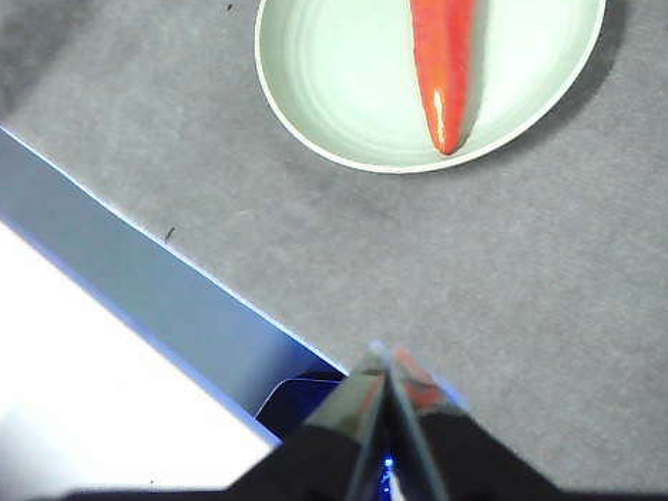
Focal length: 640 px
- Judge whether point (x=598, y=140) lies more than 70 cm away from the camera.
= No.
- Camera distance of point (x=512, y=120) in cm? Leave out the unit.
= 33.0
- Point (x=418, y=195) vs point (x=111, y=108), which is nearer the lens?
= point (x=418, y=195)
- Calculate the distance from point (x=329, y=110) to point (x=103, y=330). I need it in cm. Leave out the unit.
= 18.9
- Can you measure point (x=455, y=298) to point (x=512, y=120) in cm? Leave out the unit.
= 9.8
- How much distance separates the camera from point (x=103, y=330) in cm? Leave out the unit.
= 39.9
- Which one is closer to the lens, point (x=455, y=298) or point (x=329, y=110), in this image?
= point (x=455, y=298)
